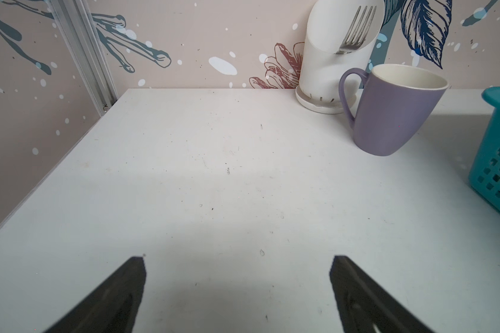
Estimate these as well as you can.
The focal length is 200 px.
end effector lateral offset to the fork = Right by 15.2 cm.
forward reach from fingertips to the lilac mug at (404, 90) = 17.2 cm.
the lilac mug horizontal offset from tool tip = Right by 19.0 cm.
